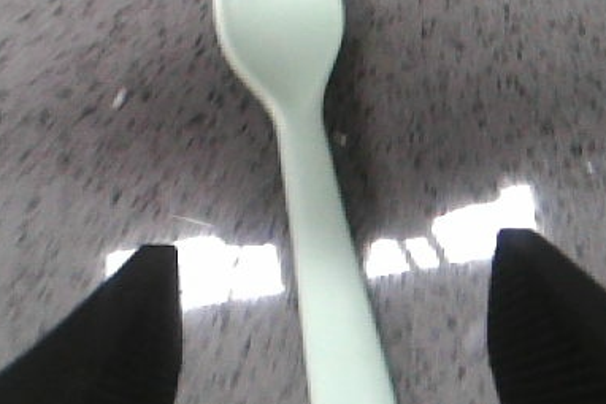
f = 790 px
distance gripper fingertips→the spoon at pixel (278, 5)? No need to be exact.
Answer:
approx. 10 cm
